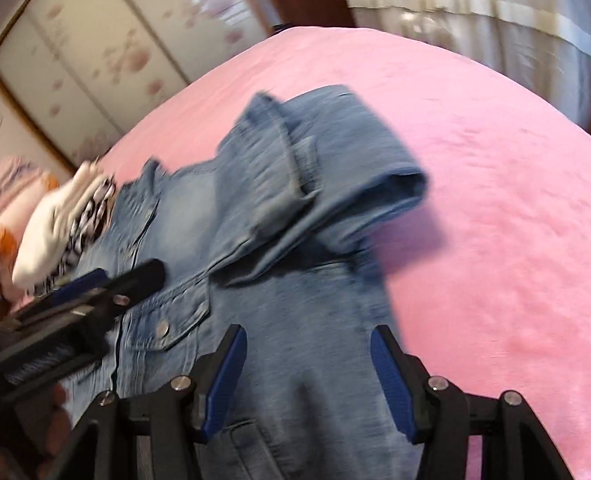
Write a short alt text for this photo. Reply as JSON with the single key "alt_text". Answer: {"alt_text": "Black and blue gripper fingers in front of a partly folded denim garment on a fuzzy pink cover"}
How far apart are the point at x=321, y=185 and the pink cover at x=507, y=220 in real space, point to point? Answer: 128 millimetres.
Please report the distance between the lens and the surface at x=342, y=44. Answer: 487 millimetres.
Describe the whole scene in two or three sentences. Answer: A blue denim garment with a collar, pocket flaps and buttons lies partly folded on a fuzzy pink surface. Black gripper fingers with blue pads reach in from the bottom and left of the view. Behind are a pile of fabric items, pale panels with a floral pattern and a light curtain.
Tell me the distance from the viewpoint to the pink cover at x=507, y=220. Answer: 139 millimetres.
